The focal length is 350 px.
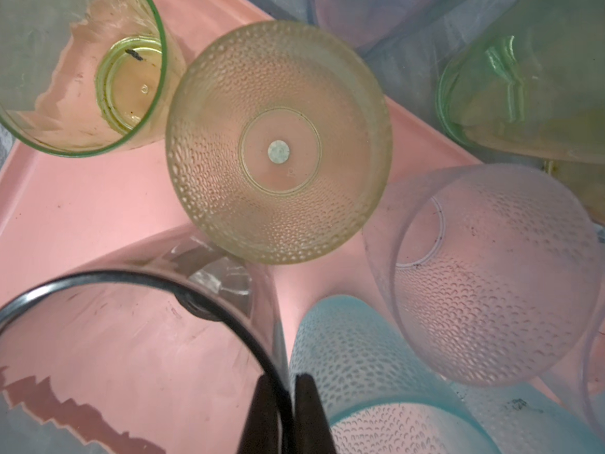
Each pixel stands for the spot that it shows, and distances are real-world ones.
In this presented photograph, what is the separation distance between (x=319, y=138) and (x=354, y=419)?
0.280 feet

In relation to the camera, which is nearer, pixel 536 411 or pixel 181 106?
pixel 181 106

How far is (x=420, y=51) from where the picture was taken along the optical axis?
210 millimetres

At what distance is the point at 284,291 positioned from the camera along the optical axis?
0.749 ft

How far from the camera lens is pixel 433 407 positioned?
11.6 cm

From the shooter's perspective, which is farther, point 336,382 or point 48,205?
point 48,205

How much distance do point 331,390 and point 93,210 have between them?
175mm

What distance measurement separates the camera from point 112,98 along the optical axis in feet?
0.66

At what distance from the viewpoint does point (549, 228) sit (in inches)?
5.00

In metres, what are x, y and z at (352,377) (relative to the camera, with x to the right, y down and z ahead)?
(0.018, 0.049, 0.128)

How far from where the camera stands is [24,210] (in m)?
0.21

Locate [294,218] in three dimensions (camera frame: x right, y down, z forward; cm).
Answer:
(-0.3, -0.3, 12.1)

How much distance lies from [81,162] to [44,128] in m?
0.07

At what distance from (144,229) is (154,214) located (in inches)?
0.44

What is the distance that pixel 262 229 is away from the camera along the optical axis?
12.2 centimetres

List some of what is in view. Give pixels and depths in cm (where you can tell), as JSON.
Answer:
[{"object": "tall grey tumbler", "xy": [130, 365]}, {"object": "salmon-pink tray", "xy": [65, 224], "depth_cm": 21.4}]

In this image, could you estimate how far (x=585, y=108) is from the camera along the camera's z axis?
0.10m

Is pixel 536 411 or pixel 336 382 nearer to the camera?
pixel 336 382
